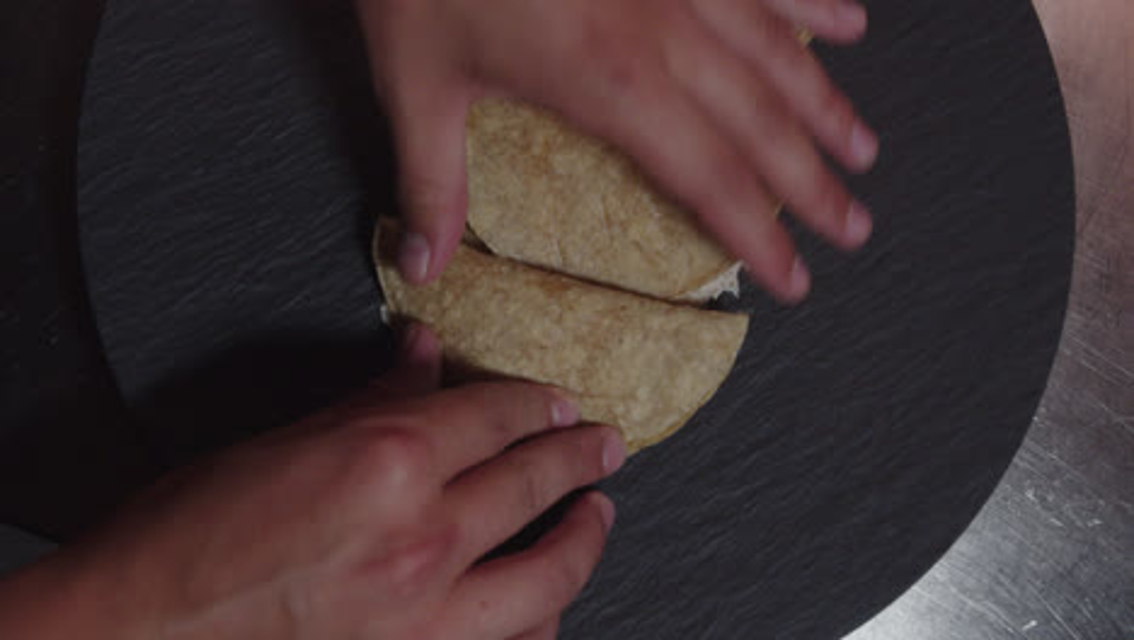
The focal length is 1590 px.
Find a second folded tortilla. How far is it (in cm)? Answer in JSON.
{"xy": [575, 338], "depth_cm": 60.7}
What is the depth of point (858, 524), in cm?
60.0
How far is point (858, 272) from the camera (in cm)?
63.3
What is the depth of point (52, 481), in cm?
70.4
